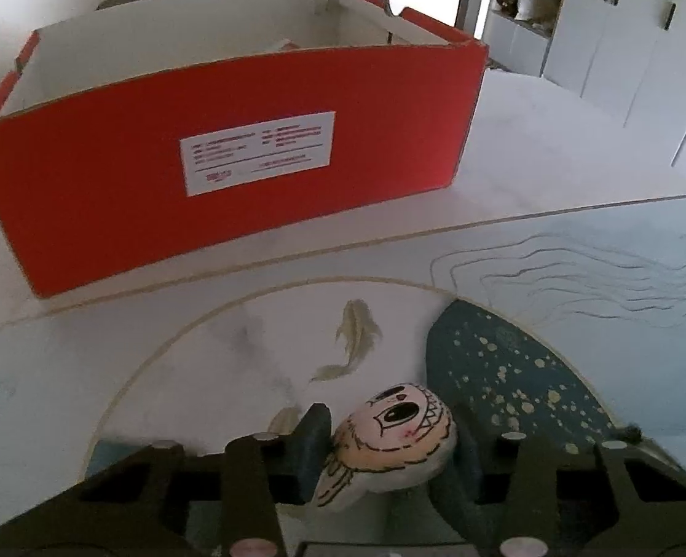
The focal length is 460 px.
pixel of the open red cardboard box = (235, 166)
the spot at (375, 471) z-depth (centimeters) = 11.8
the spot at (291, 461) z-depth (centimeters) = 9.7
